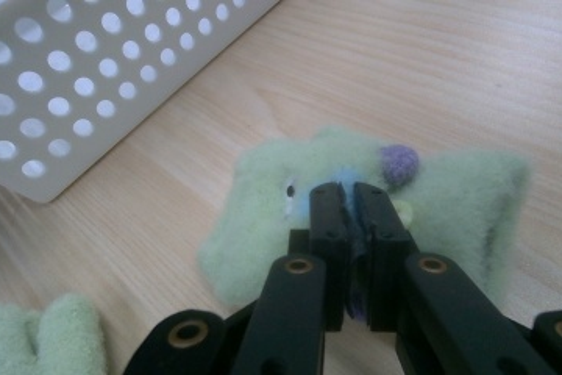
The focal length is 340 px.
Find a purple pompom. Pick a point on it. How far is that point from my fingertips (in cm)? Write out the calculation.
Where the fingertips would meet: pixel (339, 213), depth ≈ 11.2 cm
Purple pompom: pixel (400, 158), depth ≈ 12.9 cm
Ahead = object depth - fingertip depth = 12.9 - 11.2 = 1.7 cm
Right of the fingertips ≈ 2.4 cm
Down from the fingertips ≈ -2.0 cm
Distance = √(ahead² + right² + down²) = √(1.7² + 2.4² + (-2.0)²) = 3.6 cm
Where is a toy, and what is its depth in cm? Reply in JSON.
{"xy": [458, 191], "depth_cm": 11.6}
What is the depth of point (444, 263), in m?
0.072
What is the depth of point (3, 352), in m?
0.117
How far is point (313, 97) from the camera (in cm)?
18.6
